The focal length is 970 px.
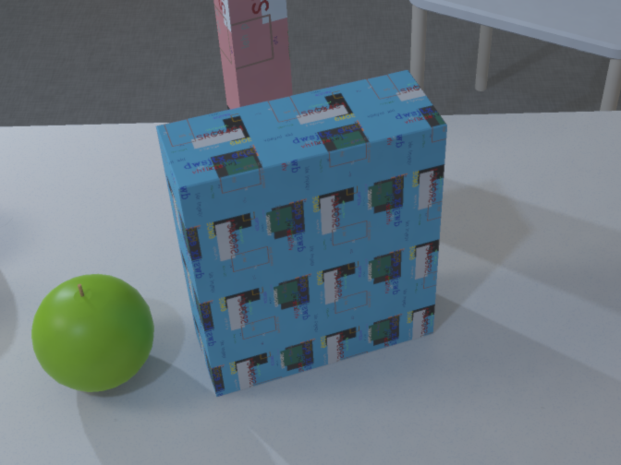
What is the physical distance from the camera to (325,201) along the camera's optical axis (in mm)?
597

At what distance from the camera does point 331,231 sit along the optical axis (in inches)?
24.25

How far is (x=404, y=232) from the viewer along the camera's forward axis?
2.097 feet

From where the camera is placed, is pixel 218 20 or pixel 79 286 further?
pixel 218 20

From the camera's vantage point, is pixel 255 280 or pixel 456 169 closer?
pixel 255 280

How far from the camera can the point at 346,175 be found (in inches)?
23.16

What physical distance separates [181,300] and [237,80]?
19.2 centimetres

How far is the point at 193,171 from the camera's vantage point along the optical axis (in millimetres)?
564

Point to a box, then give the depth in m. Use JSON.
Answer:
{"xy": [308, 226], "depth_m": 0.607}

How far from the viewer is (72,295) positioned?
664 millimetres

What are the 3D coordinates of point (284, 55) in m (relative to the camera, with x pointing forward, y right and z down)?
(0.816, -0.022, -0.149)

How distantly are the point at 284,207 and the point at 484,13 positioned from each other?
1233 mm

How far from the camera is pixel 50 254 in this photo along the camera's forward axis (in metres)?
0.804

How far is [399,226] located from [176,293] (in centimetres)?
21.6

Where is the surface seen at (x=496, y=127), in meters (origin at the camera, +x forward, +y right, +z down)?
(0.900, 0.174, -0.098)

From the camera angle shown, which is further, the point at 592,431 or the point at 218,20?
the point at 218,20

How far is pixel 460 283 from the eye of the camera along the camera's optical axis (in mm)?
759

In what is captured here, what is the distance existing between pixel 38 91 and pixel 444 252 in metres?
1.813
